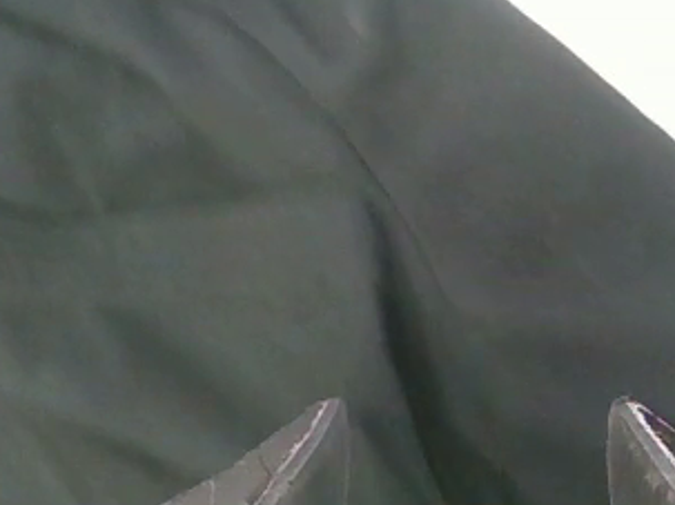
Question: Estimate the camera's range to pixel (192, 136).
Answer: Roughly 0.188 metres.

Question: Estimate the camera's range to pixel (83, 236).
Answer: Roughly 0.208 metres.

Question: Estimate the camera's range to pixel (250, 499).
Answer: Roughly 0.100 metres.

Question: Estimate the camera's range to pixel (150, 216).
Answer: Roughly 0.198 metres.

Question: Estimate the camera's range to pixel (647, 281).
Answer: Roughly 0.153 metres.

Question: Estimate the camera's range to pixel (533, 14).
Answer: Roughly 0.178 metres.

